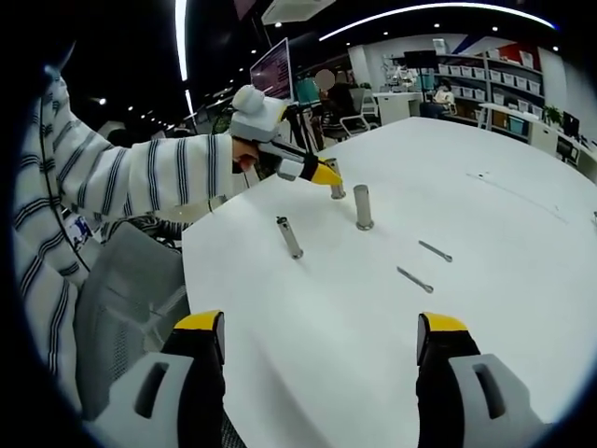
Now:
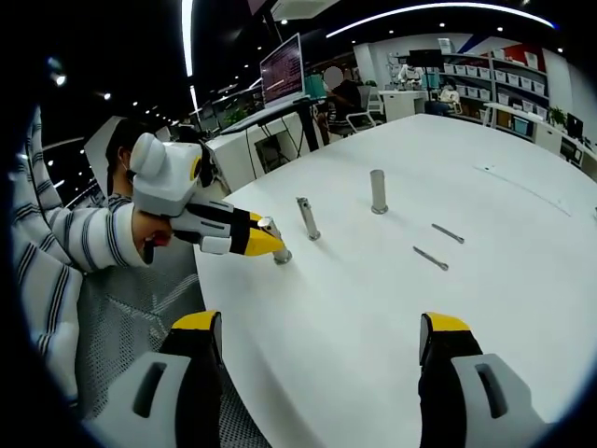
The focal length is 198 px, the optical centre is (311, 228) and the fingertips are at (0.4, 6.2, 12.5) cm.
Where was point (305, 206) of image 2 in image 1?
[285, 227]
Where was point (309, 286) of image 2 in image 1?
[291, 306]
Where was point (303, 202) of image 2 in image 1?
[283, 222]
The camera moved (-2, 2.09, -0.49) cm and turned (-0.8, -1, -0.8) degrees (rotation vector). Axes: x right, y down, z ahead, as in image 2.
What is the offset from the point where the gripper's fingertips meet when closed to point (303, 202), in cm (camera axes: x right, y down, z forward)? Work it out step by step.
Same point in image 1: (283, 222)
Lens distortion: small
With the camera's turn undone = (283, 222) rotated by (0.8, 1, 0.8) degrees = (287, 219)
Parallax in y = 219 - 202 = 17 px
Pixels from centre = 219 - 228 = -9 px
Depth = (focal length * move down - pixels from centre * move ahead) / parallax = (198 * 2.09 - (-9) * (-0.49)) / 17 = (413.82 - 4.41) / 17 = 409.41 / 17 = 24.1 cm
Right of the camera = (x - centre x) * depth / focal length = (303 - 311) * 24.1 / 198 = -1.0 cm
Down from the camera = (y - centre y) * depth / focal length = (202 - 228) * 24.1 / 198 = -3.2 cm
From the fingertips = (right, down, depth) - fingertips = (-1.0, -3.2, 24.1) - (0.4, 6.2, 12.5) = (-1.4, -9.4, 11.6) cm
Between the fingers? no
